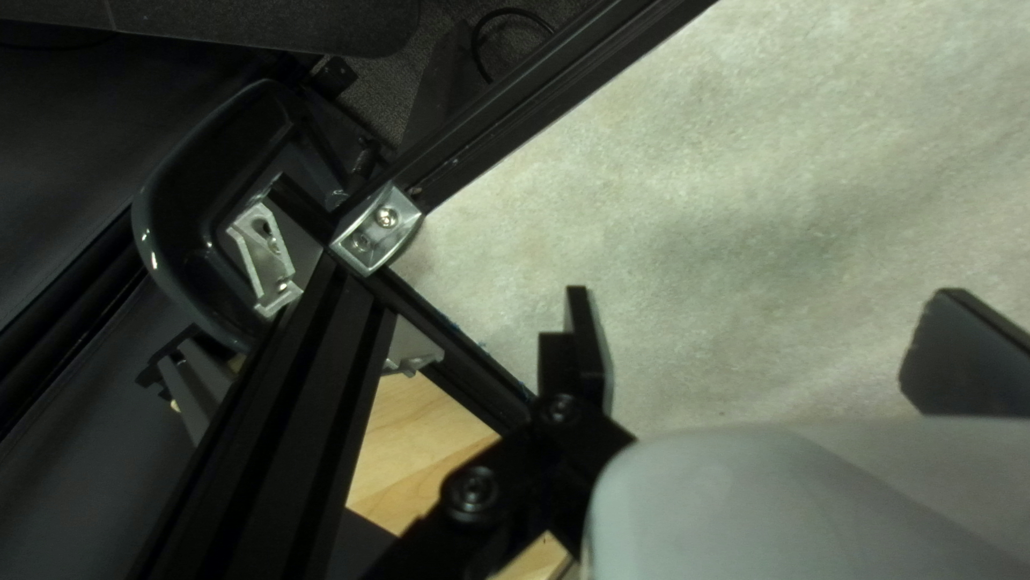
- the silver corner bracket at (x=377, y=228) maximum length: 0.035 m
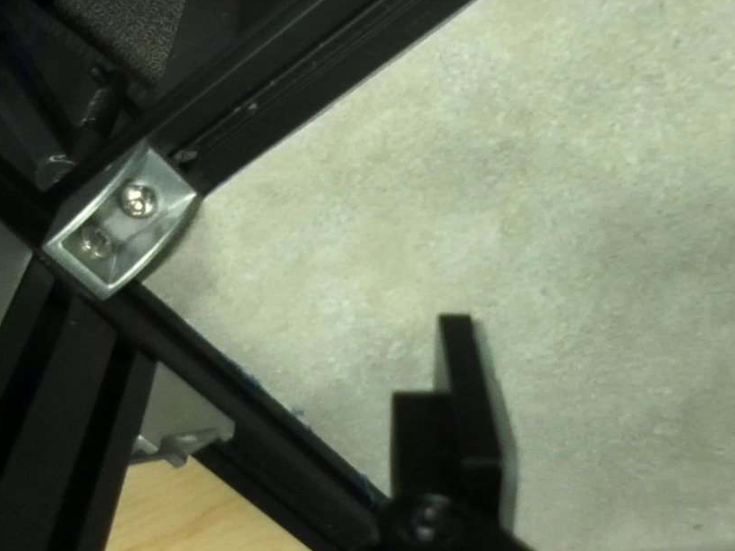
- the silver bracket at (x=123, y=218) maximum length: 0.034 m
